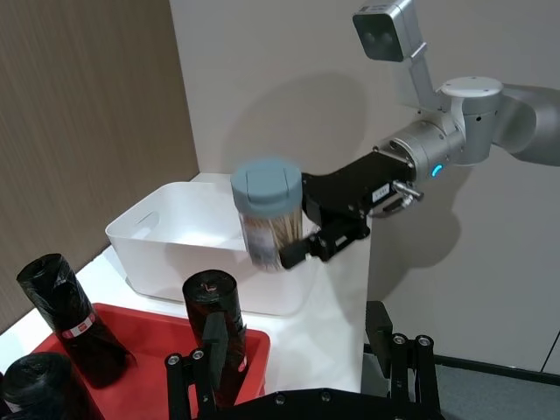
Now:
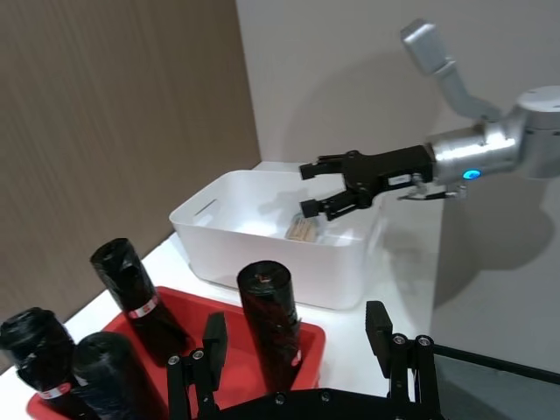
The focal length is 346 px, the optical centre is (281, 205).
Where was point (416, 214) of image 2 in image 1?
hidden
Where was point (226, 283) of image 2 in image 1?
[167, 296]
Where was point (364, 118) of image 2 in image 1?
[300, 131]
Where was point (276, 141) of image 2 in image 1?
[214, 152]
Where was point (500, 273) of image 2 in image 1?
[423, 273]
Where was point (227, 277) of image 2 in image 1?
[168, 290]
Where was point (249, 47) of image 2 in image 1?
[187, 58]
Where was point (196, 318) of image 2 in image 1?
[137, 334]
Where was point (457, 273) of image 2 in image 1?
[387, 275]
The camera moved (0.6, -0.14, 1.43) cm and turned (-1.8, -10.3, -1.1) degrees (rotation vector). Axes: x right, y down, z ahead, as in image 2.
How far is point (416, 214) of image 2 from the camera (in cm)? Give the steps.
Same point in image 1: hidden, so can't triangulate
Depth by eye: about 65.7 cm
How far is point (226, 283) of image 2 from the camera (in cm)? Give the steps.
Same point in image 1: (167, 296)
Lens distortion: small
Without the rotation = (167, 296) rotated by (1.8, 10.3, 1.1) degrees = (232, 279)
Parallax in x = 232 - 226 = 6 px, too small to triangulate
Depth by eye: about 53.1 cm
